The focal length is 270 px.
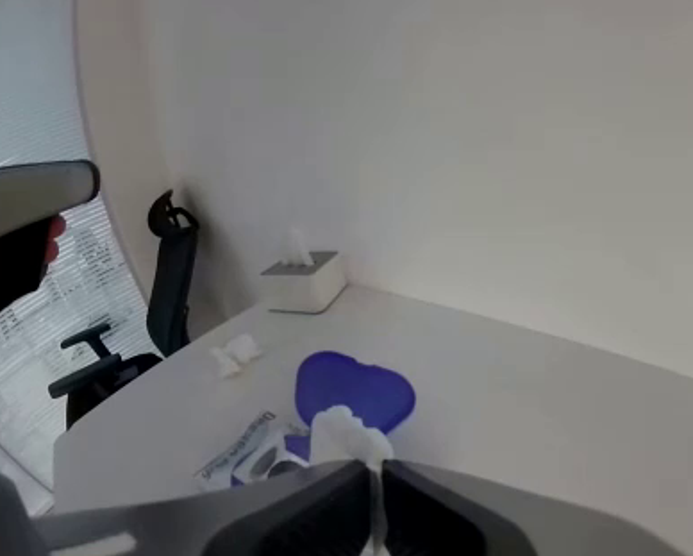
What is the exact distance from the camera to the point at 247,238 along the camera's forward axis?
729 mm

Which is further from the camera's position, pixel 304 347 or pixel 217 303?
pixel 217 303

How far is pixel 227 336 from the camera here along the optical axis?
424mm

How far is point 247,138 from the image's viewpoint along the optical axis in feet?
1.887

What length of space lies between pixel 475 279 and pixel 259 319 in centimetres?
35.5

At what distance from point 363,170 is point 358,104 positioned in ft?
0.315

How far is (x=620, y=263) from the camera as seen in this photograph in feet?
0.675

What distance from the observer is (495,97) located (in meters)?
0.248

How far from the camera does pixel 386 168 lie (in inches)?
14.96

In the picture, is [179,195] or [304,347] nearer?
[304,347]

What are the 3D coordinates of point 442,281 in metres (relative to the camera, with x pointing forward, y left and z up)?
(0.383, -0.140, -0.003)

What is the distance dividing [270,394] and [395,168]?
0.336 m

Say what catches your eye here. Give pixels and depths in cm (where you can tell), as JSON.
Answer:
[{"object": "pack", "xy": [245, 453]}, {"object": "wet wipe", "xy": [349, 440]}, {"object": "tabletop", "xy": [568, 399], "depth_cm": 19.2}]

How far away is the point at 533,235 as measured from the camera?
271mm

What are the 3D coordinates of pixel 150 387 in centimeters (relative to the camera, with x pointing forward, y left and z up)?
(32.8, 28.8, -14.3)

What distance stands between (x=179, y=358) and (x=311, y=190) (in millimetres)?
365

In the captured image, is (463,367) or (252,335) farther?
(252,335)

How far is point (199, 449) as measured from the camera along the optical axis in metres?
0.230
